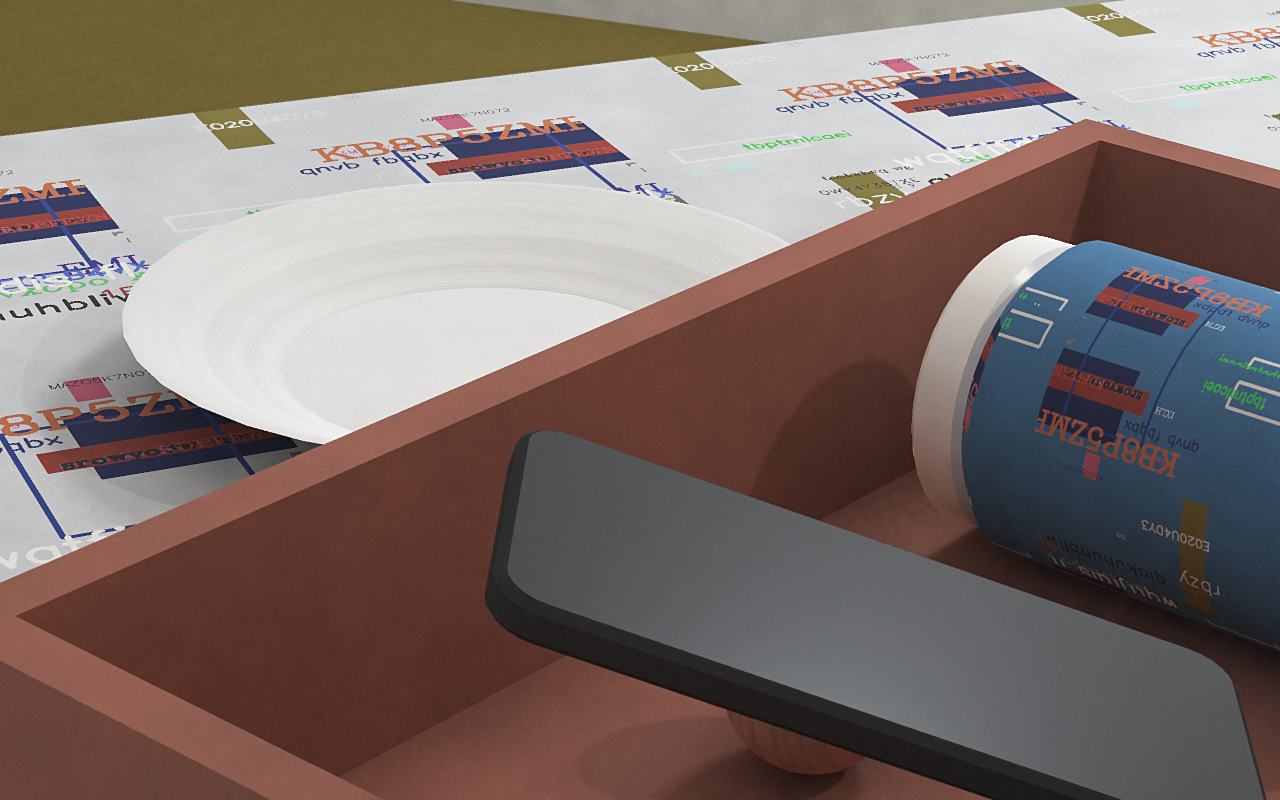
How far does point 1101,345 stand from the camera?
2.355ft

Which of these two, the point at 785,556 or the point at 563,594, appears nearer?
the point at 563,594

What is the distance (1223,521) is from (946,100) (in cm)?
43.9

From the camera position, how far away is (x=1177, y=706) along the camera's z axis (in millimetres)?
595

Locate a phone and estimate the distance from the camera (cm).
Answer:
(852, 637), 57.3 cm

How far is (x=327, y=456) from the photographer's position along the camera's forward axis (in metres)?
0.65

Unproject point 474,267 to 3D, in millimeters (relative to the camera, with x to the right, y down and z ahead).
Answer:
(-50, -40, 934)

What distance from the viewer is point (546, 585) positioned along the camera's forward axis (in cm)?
54.9

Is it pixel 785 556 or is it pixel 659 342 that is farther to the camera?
pixel 659 342

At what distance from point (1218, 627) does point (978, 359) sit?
85 millimetres

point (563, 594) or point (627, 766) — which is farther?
point (627, 766)

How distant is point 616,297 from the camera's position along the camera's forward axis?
92.0 centimetres

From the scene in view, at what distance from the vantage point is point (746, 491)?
0.76 metres

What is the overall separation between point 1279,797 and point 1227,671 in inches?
2.20

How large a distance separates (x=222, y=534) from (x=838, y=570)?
0.12 metres

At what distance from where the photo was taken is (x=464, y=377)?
0.87 m

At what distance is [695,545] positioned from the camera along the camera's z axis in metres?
0.58

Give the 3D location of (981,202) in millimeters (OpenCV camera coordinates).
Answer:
(89, -52, 807)
